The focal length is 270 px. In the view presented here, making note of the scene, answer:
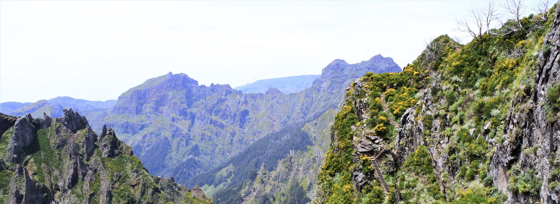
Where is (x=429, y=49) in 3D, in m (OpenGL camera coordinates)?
(21.49, 7.48, -39.31)

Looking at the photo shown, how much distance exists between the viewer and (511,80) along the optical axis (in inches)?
816

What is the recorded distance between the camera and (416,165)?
1064 inches

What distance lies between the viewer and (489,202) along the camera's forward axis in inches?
648

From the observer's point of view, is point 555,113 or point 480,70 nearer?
point 555,113

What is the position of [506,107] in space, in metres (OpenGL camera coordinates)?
(15.60, -0.41, -18.86)

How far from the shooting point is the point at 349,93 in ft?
173

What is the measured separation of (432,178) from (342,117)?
25015mm

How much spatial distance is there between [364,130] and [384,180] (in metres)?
8.78

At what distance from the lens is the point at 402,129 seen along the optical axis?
106ft

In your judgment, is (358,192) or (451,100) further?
(358,192)

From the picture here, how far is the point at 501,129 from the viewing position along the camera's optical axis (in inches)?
711

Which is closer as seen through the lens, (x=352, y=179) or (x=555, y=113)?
(x=555, y=113)

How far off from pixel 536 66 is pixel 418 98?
65.7 ft

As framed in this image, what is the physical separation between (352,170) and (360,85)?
17.9 meters

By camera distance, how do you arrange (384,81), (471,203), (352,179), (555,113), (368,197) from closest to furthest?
1. (555,113)
2. (471,203)
3. (368,197)
4. (352,179)
5. (384,81)

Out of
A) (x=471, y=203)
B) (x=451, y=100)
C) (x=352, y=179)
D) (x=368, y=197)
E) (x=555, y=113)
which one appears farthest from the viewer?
(x=352, y=179)

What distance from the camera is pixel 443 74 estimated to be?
31078mm

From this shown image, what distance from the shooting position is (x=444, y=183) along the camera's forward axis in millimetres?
22875

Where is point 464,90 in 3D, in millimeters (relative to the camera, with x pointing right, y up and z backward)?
(17024, 1090, -25234)

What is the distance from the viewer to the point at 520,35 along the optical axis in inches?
1000

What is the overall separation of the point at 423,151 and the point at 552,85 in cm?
1380

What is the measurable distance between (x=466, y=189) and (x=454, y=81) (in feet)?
43.6
